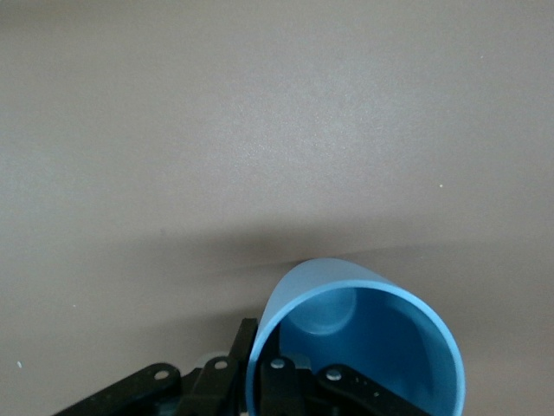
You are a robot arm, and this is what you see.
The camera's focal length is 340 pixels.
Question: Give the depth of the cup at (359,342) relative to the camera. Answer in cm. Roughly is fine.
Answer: 19 centimeters

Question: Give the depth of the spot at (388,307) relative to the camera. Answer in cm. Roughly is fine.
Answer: 18 centimeters

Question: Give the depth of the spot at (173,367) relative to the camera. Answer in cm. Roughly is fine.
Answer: 12 centimeters

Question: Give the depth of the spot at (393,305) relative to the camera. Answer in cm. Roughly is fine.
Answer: 17 centimeters

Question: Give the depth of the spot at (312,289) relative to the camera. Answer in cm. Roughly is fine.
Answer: 12 centimeters

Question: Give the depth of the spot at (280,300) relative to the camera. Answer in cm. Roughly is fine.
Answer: 14 centimeters

